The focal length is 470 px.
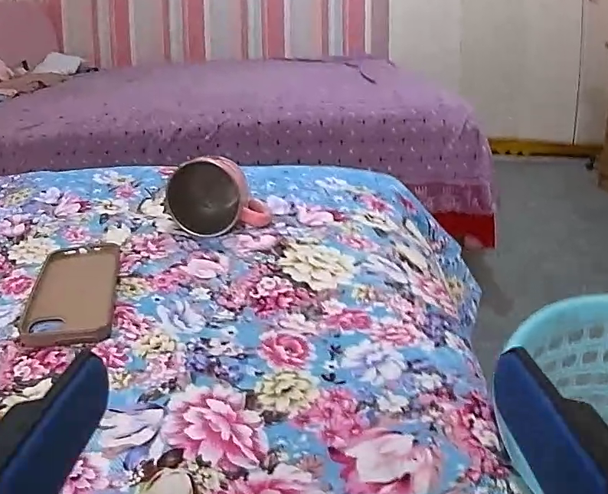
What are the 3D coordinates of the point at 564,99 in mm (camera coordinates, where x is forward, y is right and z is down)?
(2383, 1546, -846)

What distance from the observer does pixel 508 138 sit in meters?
2.505

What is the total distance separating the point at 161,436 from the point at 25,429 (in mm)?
180

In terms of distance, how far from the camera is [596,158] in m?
2.486

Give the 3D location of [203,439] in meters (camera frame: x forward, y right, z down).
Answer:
(0.242, -0.055, 0.107)

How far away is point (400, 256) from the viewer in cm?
41.2

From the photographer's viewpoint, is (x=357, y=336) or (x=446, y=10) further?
(x=446, y=10)

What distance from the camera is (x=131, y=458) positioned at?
0.224 meters

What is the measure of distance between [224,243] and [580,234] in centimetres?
159.3

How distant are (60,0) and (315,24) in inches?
71.06

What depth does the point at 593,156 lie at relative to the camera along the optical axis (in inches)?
98.04

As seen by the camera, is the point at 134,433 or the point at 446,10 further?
the point at 446,10

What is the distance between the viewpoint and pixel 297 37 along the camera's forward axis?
111.37 inches

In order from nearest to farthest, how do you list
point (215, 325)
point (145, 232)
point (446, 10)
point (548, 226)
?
1. point (215, 325)
2. point (145, 232)
3. point (548, 226)
4. point (446, 10)

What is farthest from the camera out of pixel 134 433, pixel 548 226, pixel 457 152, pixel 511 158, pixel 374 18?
pixel 374 18

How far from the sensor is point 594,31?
2.197 metres

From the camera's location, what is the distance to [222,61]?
9.035 feet

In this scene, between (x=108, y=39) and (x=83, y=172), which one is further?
(x=108, y=39)

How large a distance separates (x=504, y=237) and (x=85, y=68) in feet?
8.849

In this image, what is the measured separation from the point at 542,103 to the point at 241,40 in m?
1.920

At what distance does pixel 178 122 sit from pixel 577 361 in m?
1.045

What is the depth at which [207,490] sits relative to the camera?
0.212 m

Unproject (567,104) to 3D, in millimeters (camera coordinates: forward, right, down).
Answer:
(2395, 1566, -817)
